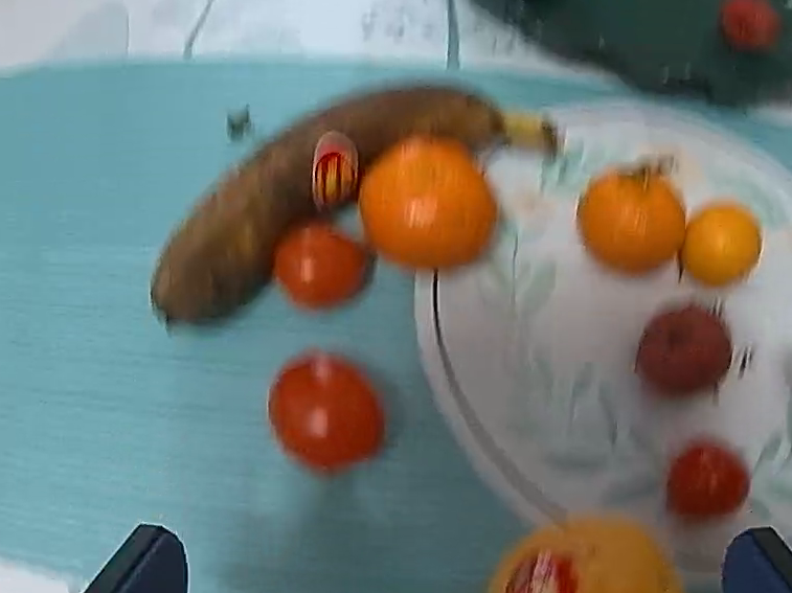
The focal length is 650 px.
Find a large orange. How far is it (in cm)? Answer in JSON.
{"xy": [425, 201], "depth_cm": 20.0}
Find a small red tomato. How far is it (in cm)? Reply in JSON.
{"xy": [325, 409], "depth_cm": 17.6}
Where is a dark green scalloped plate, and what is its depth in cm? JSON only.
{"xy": [639, 13], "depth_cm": 30.0}
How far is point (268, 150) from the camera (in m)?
0.20
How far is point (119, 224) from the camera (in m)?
0.23
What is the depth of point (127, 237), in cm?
22.3
